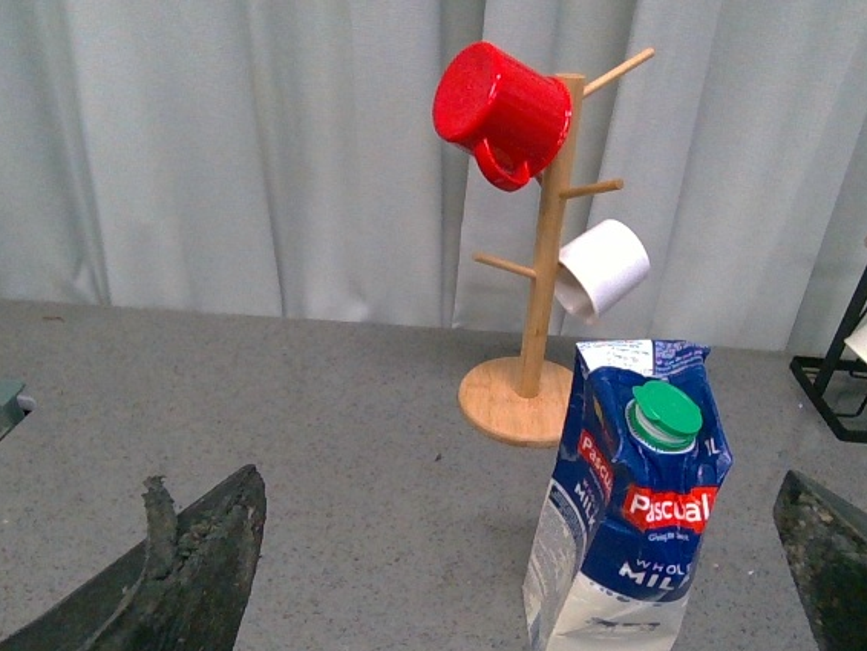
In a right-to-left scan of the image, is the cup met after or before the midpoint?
before
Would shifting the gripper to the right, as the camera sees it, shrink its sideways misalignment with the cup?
yes
